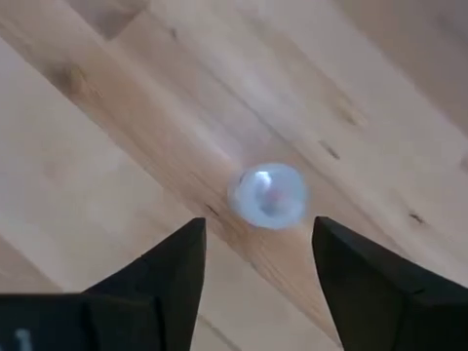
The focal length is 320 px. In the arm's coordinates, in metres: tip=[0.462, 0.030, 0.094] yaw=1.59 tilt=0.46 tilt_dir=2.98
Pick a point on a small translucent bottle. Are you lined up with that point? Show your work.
Small translucent bottle: pixel (267, 209)
Where the gripper would land: (233, 220)
Error right in the picture ≈ 0.010 m
Error up in the picture ≈ 0.008 m
Picture right, in the arm's axes = (cos(yaw), sin(yaw)) = (cos(1.59), sin(1.59)) = (-0.019, 1.000)
Picture up, in the arm's axes = (-sin(yaw), cos(yaw)) = (-1.000, -0.019)
Move = error right · picture right + error up · picture up = 0.010 · (-0.019, 1.000) + 0.008 · (-1.000, -0.019) = (-0.008, 0.010) m
Goal = tip + move = (0.462, 0.030) + (-0.008, 0.010) = (0.454, 0.040) m
Length of the move = √((-0.008)² + 0.010²) = 0.013 m
Lined up (within 0.02 m)? 0.013 < 0.02, so yes
